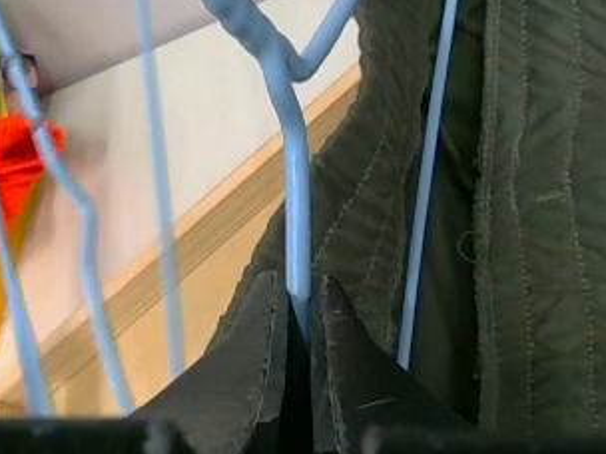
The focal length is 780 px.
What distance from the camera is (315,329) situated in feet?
0.402

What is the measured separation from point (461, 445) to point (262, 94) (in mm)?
769

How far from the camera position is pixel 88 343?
66.1cm

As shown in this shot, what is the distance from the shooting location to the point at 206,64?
0.845 m

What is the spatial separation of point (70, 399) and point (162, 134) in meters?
0.295

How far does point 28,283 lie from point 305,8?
15.99 inches

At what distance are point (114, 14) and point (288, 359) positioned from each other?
0.756 metres

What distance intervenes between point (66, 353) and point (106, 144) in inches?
10.88

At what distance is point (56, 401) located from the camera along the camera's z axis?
0.667 m

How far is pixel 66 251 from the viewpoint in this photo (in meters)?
0.788

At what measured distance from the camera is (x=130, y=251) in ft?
2.474

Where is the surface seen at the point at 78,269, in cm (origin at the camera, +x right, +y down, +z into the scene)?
(-23.2, 4.6, 77.0)

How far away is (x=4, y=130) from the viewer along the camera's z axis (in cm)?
73.4

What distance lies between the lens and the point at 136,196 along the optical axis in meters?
0.789

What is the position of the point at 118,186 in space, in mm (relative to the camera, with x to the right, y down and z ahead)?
(-200, -41, 806)

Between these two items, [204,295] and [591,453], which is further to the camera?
[204,295]

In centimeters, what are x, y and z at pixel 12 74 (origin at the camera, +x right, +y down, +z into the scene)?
(-31.0, -15.9, 79.7)

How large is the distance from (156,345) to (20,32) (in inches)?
14.62

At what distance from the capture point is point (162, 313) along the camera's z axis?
2.189 ft
